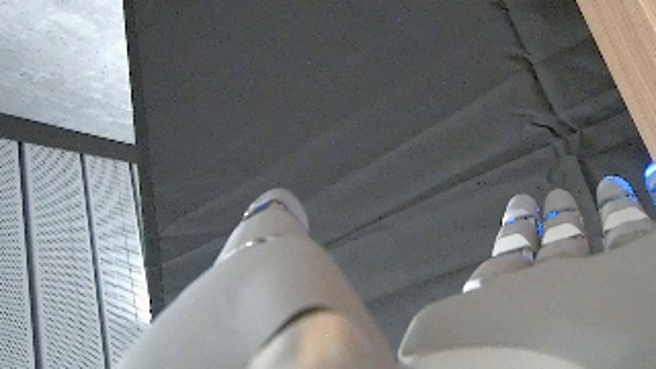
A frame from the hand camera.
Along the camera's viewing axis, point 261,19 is 90 cm out.
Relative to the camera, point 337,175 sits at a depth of 76 cm.
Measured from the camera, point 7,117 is 167 cm away.
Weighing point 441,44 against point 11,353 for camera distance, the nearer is point 441,44.
